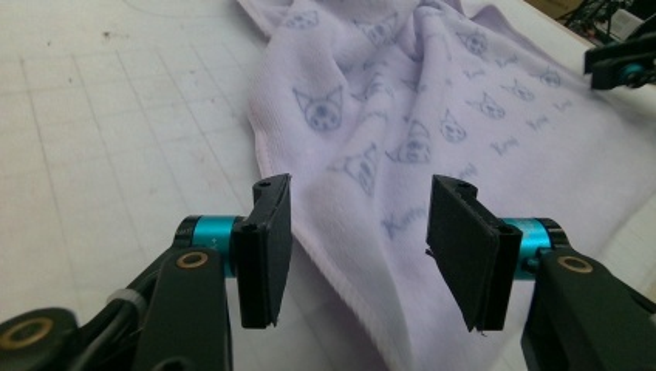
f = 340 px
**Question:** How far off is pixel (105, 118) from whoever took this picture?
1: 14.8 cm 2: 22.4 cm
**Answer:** 1

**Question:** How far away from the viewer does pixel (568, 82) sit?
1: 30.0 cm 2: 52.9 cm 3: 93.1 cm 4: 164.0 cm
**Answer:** 1

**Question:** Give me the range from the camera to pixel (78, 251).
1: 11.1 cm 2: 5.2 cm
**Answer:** 1

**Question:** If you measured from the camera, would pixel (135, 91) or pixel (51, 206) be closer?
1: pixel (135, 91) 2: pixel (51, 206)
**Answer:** 2

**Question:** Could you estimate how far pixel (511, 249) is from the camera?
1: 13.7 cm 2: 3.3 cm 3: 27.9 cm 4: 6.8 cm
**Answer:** 4

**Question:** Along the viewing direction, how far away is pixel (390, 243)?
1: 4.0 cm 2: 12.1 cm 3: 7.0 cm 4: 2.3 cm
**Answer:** 2

